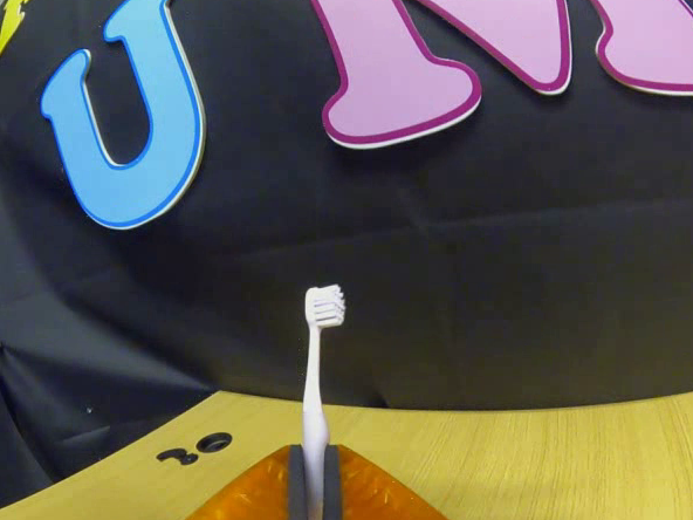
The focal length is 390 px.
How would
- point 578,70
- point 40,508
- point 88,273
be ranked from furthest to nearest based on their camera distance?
1. point 88,273
2. point 40,508
3. point 578,70

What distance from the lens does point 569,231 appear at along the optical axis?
243 millimetres

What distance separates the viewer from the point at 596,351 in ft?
0.891

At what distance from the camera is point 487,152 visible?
243 mm

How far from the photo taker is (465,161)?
0.824 feet

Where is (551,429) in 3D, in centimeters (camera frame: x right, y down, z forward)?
(20.8, 18.0, 29.5)

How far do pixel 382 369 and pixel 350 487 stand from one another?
28.2 cm

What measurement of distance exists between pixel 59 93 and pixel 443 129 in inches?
19.64

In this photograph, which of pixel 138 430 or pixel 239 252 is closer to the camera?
pixel 239 252

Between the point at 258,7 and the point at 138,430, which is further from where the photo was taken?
the point at 138,430

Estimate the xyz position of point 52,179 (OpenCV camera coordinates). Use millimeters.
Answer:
(-432, -148, 426)

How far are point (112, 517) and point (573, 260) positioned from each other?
504 millimetres

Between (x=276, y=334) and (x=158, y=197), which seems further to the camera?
(x=276, y=334)

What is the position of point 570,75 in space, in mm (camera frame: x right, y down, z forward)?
(156, -142, 193)

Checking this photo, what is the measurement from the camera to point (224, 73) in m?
0.284

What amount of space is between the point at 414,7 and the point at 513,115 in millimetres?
111

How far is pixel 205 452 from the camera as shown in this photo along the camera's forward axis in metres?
0.367

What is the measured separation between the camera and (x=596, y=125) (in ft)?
0.663

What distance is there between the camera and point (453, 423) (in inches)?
13.71

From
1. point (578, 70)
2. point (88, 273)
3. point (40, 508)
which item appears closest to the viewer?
point (578, 70)

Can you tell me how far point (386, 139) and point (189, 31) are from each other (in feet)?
0.750

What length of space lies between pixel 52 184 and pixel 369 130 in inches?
19.07

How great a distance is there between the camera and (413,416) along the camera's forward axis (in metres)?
0.377
